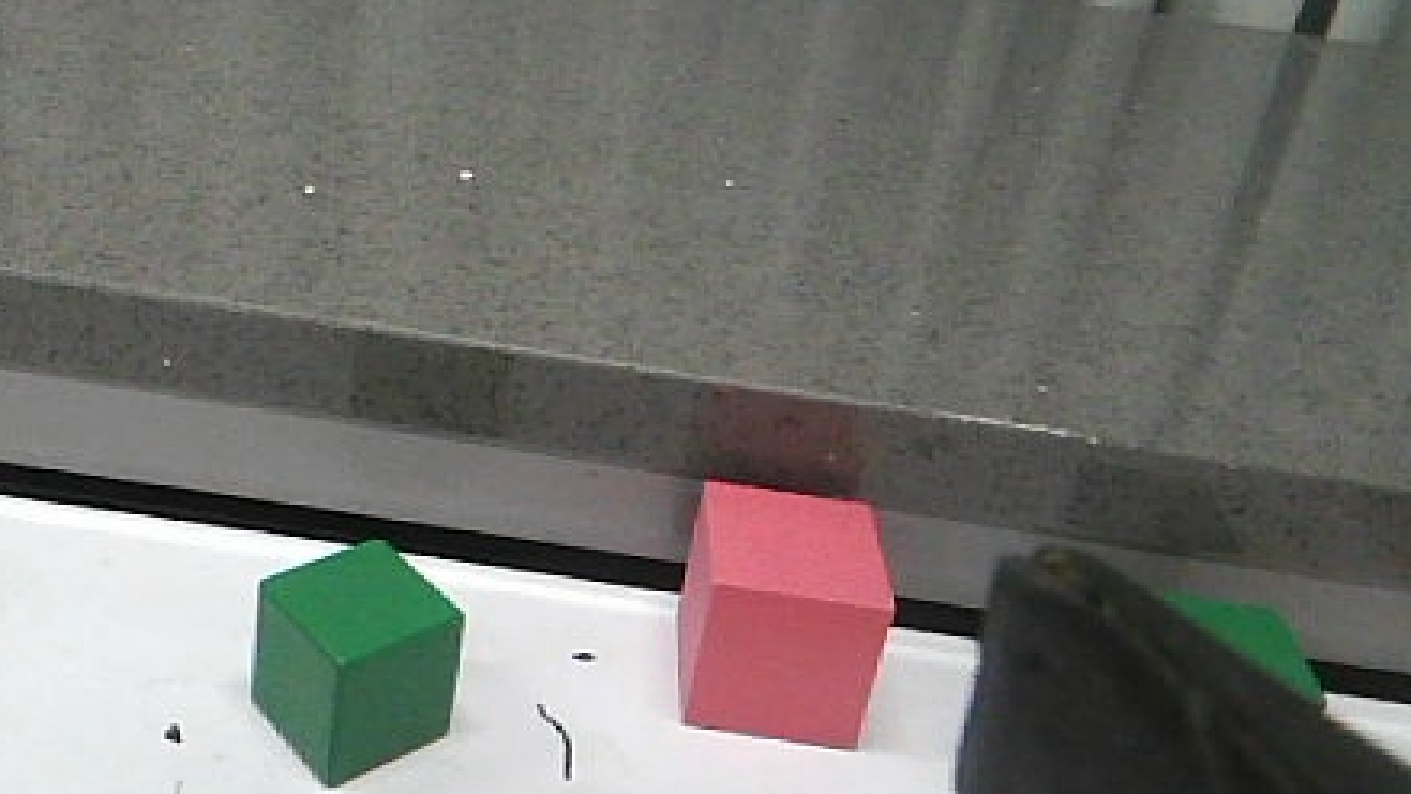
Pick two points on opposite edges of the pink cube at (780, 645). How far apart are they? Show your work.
Real size ≈ 8.2 cm
Endpoints: (767, 733), (804, 495)
Size in pixels = √((804 − 767)² + (733 − 495)²) = 241 px
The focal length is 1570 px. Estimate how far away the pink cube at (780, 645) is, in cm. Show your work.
Depth = focal length × real size ÷ size in pixels = 1570 × 8.2 ÷ 241 = 53.4 cm
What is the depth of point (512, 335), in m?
0.569
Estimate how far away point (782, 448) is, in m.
0.569
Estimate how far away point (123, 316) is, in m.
0.569
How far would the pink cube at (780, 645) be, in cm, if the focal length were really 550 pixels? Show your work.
Depth = focal length × real size ÷ size in pixels = 550 × 8.2 ÷ 241 = 18.7 cm
